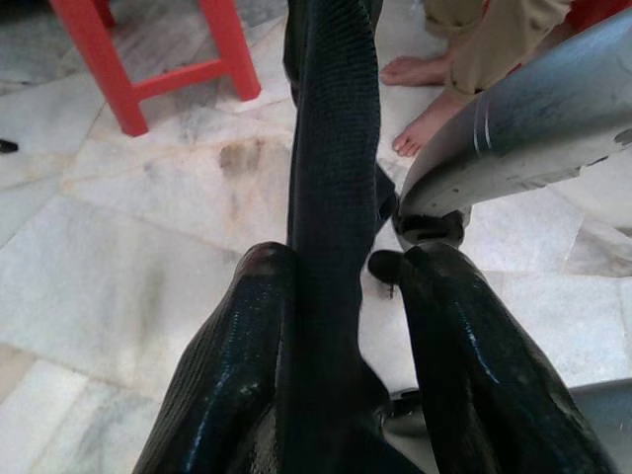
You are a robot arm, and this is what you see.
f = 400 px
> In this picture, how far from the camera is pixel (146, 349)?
It's 788 mm away.
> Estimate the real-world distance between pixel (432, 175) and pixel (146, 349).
Looks like 651 mm.
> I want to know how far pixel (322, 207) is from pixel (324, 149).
It's about 14 mm.
